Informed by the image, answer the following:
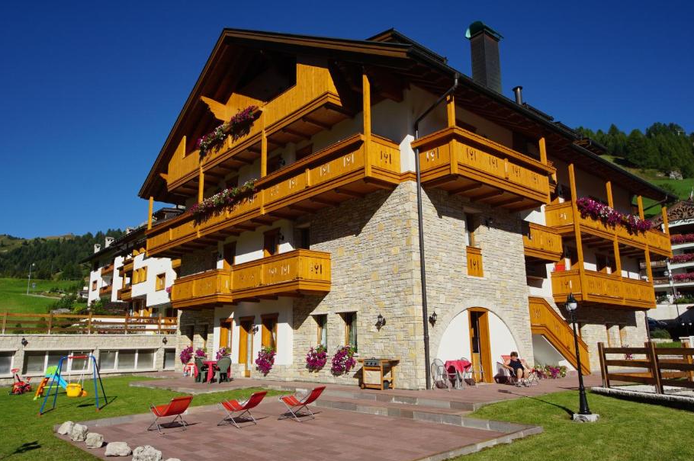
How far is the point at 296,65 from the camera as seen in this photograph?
64.7 ft

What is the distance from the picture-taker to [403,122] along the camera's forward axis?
1669cm

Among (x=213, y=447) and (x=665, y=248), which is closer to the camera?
(x=213, y=447)

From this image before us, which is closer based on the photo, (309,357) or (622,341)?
(309,357)

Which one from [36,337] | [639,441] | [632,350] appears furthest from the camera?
[36,337]

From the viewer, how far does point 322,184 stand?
54.6ft

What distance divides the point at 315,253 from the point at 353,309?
2.61 metres

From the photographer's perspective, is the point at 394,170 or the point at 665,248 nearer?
the point at 394,170

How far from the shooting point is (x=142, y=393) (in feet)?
56.9

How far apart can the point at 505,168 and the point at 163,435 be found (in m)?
13.1

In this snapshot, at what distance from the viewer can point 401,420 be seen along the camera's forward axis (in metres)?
11.5

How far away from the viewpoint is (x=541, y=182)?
18305mm

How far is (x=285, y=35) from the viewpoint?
60.4ft

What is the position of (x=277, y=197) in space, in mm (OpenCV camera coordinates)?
(-2688, -1262, 18847)

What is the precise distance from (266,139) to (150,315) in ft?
80.8

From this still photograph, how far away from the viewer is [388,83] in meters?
16.4

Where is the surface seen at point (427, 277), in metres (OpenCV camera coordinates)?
(2.52, 1.48, 15.41)

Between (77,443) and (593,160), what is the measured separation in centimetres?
2298

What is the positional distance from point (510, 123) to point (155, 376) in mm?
21087

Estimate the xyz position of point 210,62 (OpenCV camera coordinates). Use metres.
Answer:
(-6.64, -8.17, 23.76)

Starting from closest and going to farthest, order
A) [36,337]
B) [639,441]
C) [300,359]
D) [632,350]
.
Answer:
[639,441] < [632,350] < [300,359] < [36,337]

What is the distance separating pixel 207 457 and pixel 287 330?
11439 mm

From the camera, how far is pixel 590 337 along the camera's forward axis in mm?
23844
